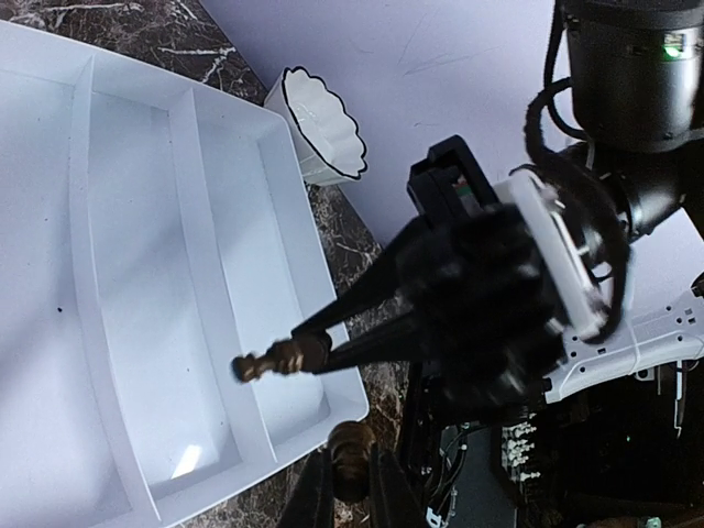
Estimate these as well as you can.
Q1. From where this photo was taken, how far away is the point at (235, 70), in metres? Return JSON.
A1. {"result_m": 0.352}

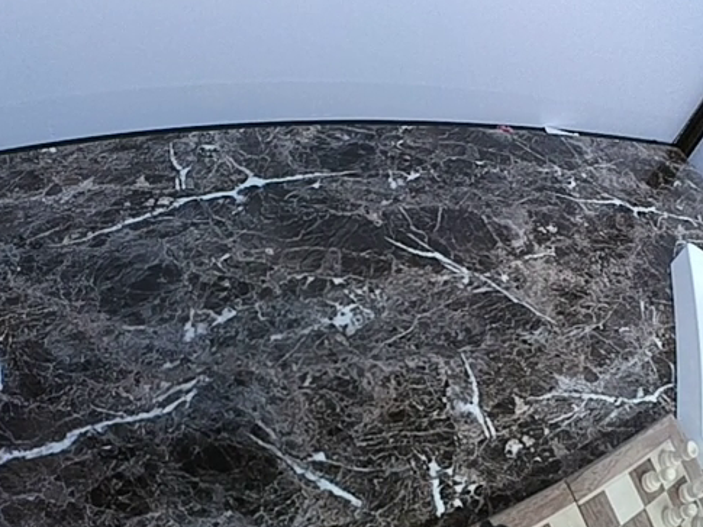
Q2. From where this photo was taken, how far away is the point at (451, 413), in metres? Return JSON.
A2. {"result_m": 0.344}

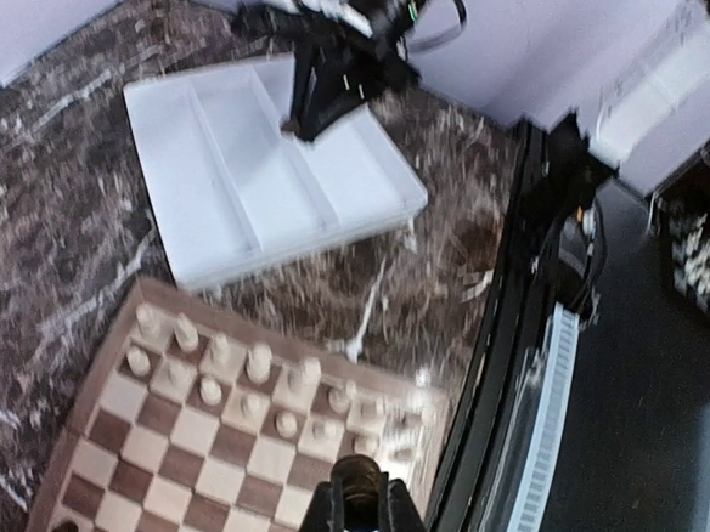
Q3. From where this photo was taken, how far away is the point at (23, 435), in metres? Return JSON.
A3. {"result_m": 0.250}

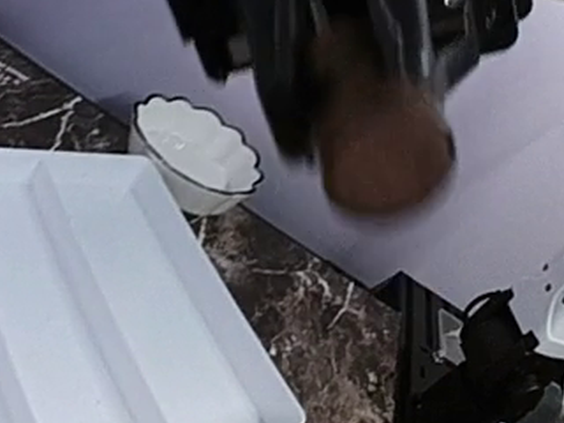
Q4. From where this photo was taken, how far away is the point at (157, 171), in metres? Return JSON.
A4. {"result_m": 0.507}

